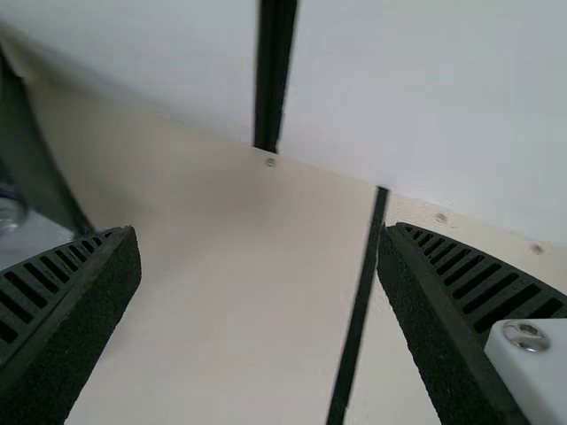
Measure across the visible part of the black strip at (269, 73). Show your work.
Actual size ~ 3.6 cm
Opposite edges: (256, 72), (286, 76)
Size in the image = sqrt((286 - 256)**2 + (76 - 72)**2) = 30 px
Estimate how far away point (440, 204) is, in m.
0.502
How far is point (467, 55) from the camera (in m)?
0.323
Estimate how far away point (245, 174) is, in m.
0.497
